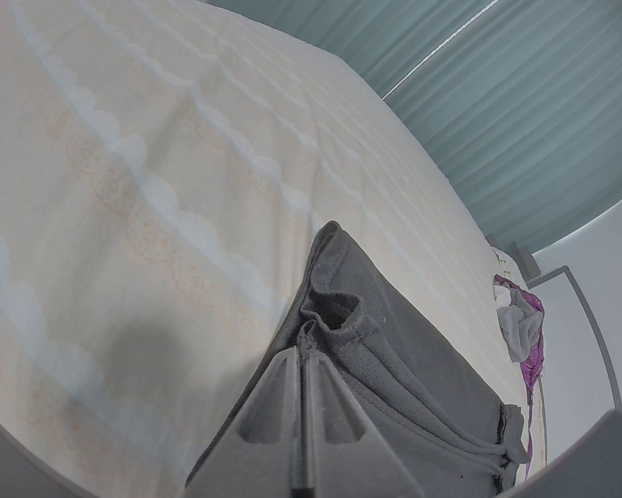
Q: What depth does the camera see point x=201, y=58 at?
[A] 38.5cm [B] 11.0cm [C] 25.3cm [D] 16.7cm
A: D
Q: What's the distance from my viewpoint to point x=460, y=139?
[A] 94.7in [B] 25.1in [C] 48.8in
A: C
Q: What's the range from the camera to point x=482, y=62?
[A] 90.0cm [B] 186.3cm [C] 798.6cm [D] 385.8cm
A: A
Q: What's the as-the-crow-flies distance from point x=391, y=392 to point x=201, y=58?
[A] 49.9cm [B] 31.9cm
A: B
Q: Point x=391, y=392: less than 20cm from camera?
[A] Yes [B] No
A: A
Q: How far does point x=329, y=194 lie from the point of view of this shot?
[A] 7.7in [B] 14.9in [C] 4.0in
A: A
